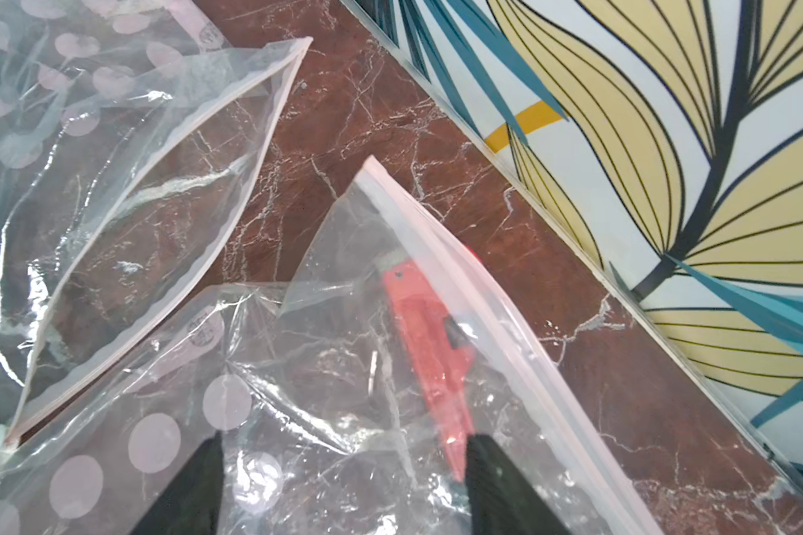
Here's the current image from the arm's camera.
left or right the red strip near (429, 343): Right.
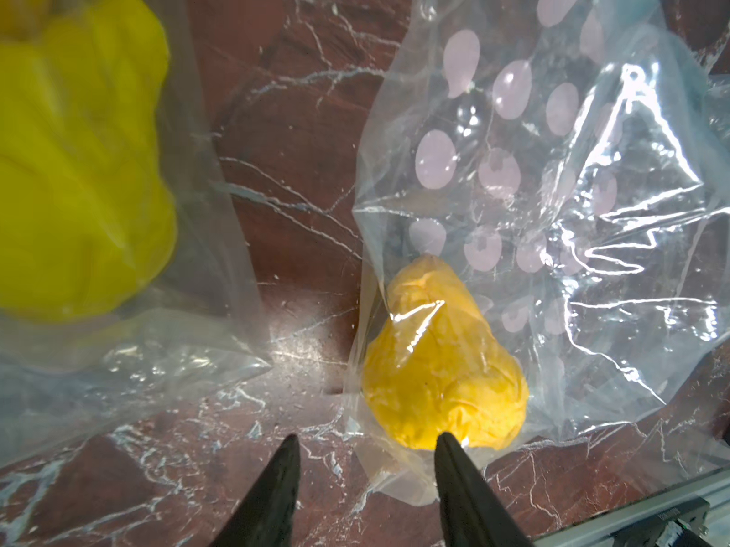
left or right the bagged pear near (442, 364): Right.
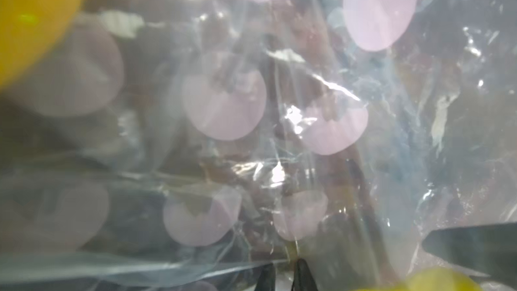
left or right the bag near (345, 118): Right.
